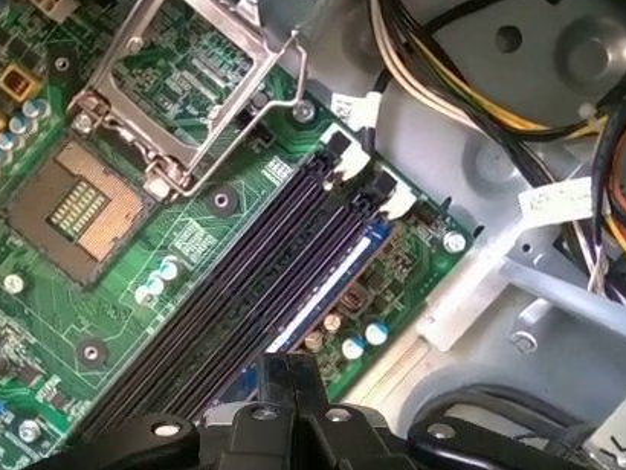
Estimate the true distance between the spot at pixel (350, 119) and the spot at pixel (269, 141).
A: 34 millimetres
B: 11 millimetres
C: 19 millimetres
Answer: A
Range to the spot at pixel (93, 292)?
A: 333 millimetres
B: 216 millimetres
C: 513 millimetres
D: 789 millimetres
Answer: B
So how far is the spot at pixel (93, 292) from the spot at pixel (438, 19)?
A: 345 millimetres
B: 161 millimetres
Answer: B
